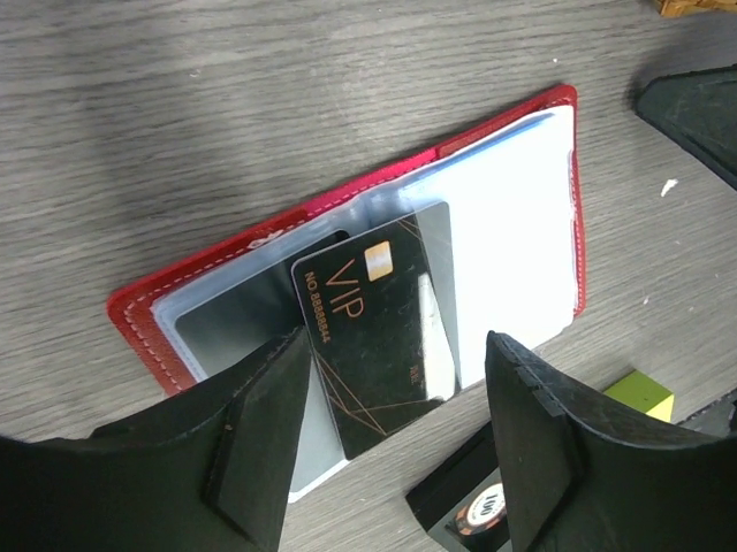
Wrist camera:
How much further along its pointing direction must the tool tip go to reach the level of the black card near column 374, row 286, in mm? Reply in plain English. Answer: The forward offset of the black card near column 374, row 286 from the gripper's fingertips along the approach axis is 15mm.
